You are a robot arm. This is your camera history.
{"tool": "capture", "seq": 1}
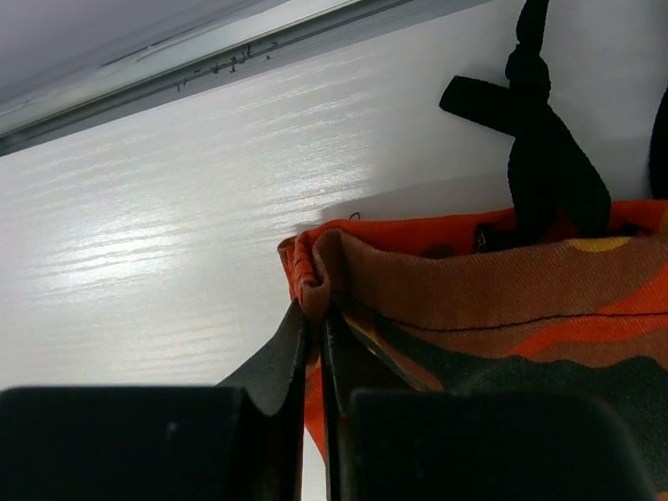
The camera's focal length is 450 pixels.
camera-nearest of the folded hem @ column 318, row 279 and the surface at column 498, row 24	surface at column 498, row 24
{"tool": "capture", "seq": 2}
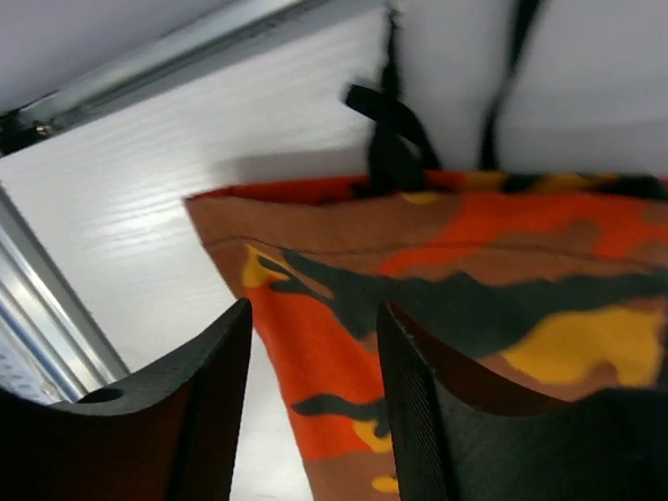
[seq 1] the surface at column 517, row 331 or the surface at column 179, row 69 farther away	surface at column 179, row 69
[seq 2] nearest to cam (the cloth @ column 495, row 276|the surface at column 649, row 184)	surface at column 649, row 184
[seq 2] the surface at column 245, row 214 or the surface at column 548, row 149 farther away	surface at column 245, row 214
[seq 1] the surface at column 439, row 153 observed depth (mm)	126
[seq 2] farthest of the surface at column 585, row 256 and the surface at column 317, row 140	surface at column 317, row 140
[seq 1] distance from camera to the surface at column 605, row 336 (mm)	132
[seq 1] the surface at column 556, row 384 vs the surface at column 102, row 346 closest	surface at column 556, row 384
